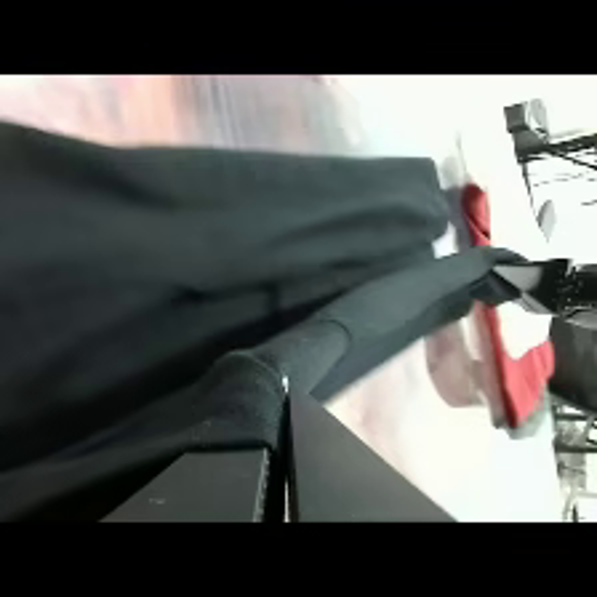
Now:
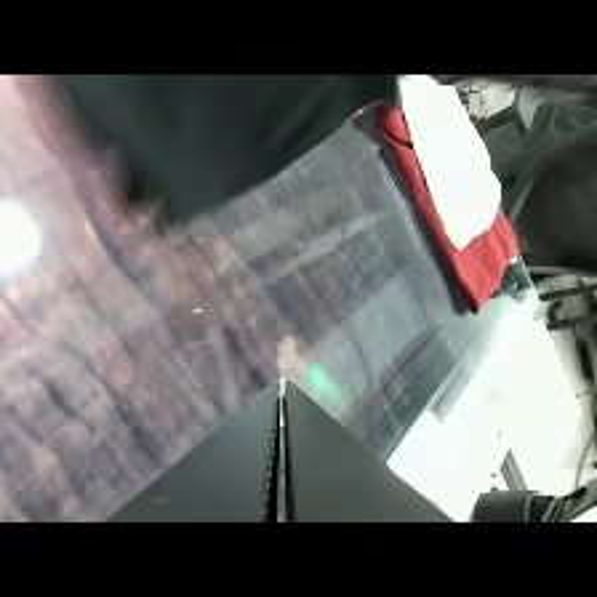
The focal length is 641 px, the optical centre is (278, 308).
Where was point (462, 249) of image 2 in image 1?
[514, 358]
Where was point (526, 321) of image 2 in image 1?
[543, 448]
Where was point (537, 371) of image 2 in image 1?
[545, 504]
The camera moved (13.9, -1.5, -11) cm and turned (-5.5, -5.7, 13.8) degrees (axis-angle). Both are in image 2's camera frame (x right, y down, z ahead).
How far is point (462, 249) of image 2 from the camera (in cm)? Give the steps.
Same point in image 1: (514, 358)
Lens distortion: small
Without the rotation = (514, 358) rotated by (5.5, 5.7, -13.8) degrees = (587, 230)
Shift in x = 587 − 462 = 125 px
Pixels from centre = 587 − 278 = 309 px
Depth = (focal length × move right − pixels from centre × move ahead) / shift = (641 × 13.9 − 309 × (-11)) / 125 = (8909.9 − (-3399)) / 125 = 12308.9 / 125 = 98.5 cm
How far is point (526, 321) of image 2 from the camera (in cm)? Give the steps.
Same point in image 1: (543, 448)
Lens distortion: small
Without the rotation = (543, 448) rotated by (5.5, 5.7, -13.8) degrees = (637, 313)
Shift in x = 637 − 526 = 111 px
Pixels from centre = 637 − 278 = 359 px
Depth = (focal length × move right − pixels from centre × move ahead) / shift = (641 × 13.9 − 359 × (-11)) / 111 = (8909.9 − (-3949)) / 111 = 12858.9 / 111 = 115.8 cm
